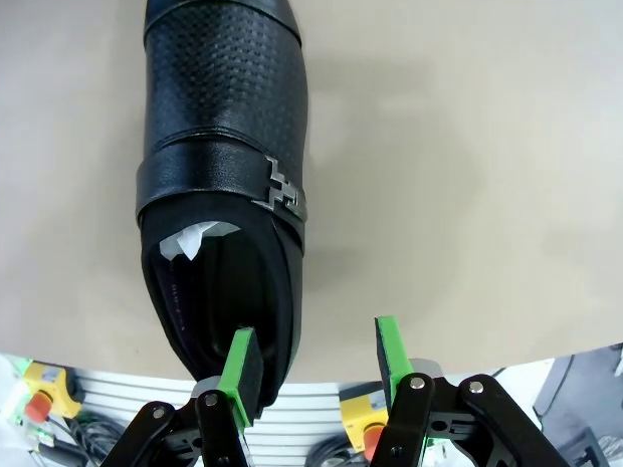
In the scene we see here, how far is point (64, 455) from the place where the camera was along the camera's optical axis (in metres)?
0.497

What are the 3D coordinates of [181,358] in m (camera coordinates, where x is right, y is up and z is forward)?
(-0.066, -0.063, 0.170)

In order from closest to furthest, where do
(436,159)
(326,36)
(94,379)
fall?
(326,36)
(436,159)
(94,379)

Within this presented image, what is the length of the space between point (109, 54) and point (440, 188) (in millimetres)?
235

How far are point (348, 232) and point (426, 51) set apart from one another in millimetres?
128

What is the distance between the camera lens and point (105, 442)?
0.486 metres

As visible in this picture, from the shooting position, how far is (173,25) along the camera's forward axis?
0.487ft

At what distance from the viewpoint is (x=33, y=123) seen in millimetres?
200

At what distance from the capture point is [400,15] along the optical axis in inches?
7.44

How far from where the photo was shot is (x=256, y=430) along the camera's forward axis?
0.502m

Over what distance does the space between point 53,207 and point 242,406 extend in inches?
8.47

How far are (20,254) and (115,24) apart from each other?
199 millimetres

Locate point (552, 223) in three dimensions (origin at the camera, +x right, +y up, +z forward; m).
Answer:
(0.189, 0.009, 0.243)

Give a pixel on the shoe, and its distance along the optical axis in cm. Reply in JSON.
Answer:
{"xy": [220, 143], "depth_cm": 14.0}

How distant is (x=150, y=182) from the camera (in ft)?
0.453

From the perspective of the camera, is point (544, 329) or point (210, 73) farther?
point (544, 329)

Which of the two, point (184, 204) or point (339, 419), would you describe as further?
point (339, 419)

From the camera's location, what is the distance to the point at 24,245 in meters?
0.233
